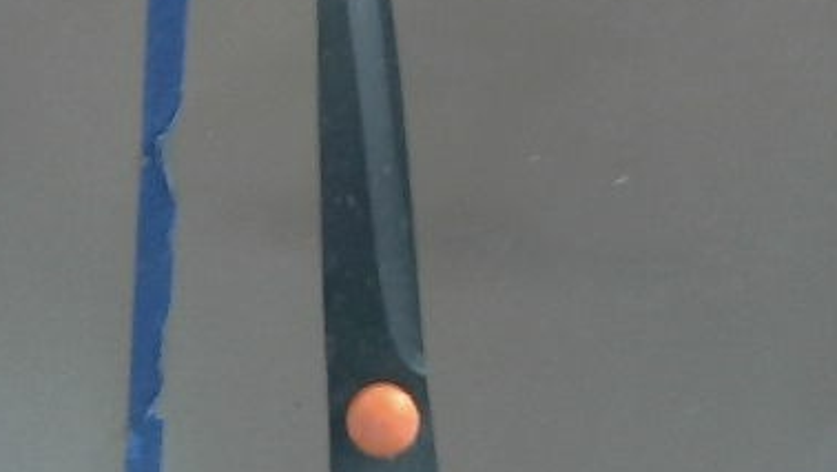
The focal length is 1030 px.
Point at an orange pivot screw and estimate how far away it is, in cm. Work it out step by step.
Pixel: (384, 415)
Edge pixels: (383, 382), (383, 457)
Size in the image = 457 - 382 = 75 px
Physical size: about 1.1 cm
Distance from the camera = focal length * physical size / size in the image = 1030 * 1.1 / 75 = 15.1 cm
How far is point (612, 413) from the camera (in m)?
0.29
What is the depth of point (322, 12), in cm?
14.2
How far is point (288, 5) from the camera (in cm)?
25.3
